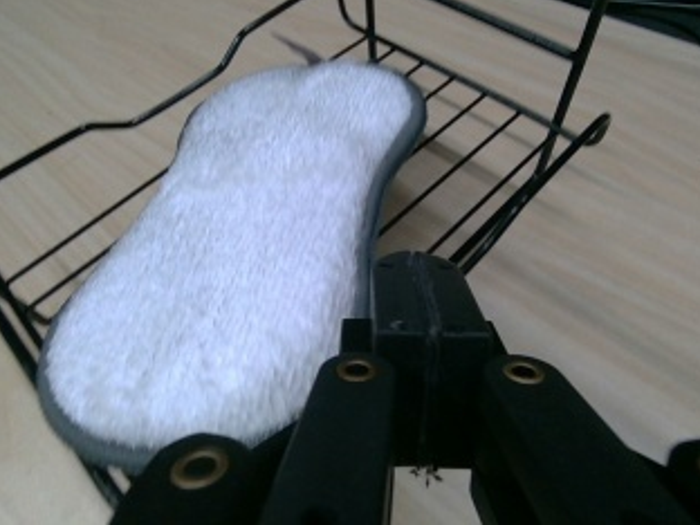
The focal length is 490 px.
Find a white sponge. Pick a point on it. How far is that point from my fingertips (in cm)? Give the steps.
Where the fingertips would meet: at (401, 284), depth ≈ 11.2 cm
White sponge: at (279, 283), depth ≈ 13.3 cm
Forward = object depth - fingertip depth = 13.3 - 11.2 = 2.1 cm
Right of the fingertips ≈ -3.1 cm
Down from the fingertips ≈ 0.1 cm
Straight-line distance = √(forward² + right² + down²) = √(2.1² + (-3.1)² + 0.1²) = 3.7 cm
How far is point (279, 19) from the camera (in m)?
0.315
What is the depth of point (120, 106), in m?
0.278
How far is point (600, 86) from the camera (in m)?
0.255
